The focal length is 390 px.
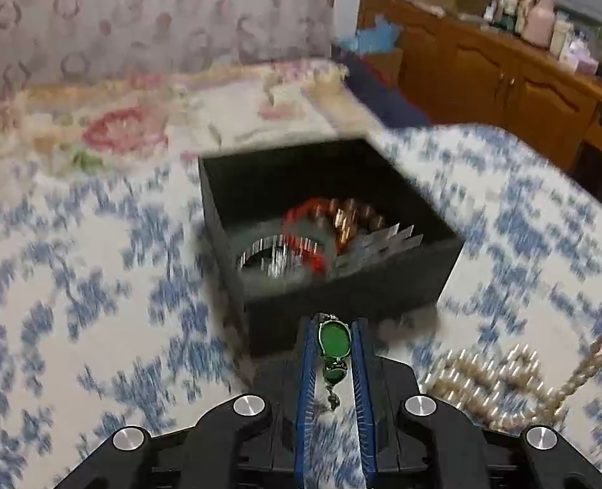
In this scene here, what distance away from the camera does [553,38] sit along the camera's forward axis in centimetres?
122.6

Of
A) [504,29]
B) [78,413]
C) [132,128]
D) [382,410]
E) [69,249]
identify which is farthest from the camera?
[504,29]

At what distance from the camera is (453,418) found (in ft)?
0.235

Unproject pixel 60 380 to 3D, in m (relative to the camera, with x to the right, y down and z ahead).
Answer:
(-0.140, 0.078, 0.186)

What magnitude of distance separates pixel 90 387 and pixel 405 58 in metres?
1.997

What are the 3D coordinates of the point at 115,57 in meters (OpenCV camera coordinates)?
(-0.965, -0.934, 1.670)

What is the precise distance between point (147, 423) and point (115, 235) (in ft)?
0.497

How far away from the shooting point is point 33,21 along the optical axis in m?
1.337

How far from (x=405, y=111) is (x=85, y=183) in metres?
1.039

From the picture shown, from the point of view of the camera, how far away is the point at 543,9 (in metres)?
1.201

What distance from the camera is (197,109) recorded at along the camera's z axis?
1071 mm

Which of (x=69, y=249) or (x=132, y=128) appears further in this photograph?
(x=132, y=128)

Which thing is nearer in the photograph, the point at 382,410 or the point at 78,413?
the point at 382,410

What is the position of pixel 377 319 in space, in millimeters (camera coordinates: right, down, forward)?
(45, 45, 230)

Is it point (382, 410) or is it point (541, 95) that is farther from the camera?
point (541, 95)

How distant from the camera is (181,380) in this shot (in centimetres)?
19.8

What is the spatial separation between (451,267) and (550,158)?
132.1cm

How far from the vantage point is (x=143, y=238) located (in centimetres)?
27.5

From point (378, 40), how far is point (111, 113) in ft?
4.373

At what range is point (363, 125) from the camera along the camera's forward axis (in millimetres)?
1047

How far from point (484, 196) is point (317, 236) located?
19.3 centimetres

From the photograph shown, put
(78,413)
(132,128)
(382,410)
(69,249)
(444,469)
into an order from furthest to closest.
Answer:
1. (132,128)
2. (69,249)
3. (78,413)
4. (382,410)
5. (444,469)

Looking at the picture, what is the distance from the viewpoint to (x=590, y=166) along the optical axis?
1.141 meters
